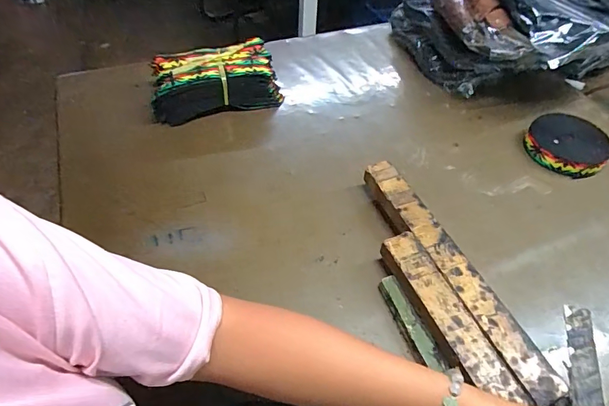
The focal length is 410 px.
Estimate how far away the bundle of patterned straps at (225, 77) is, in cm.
66.0
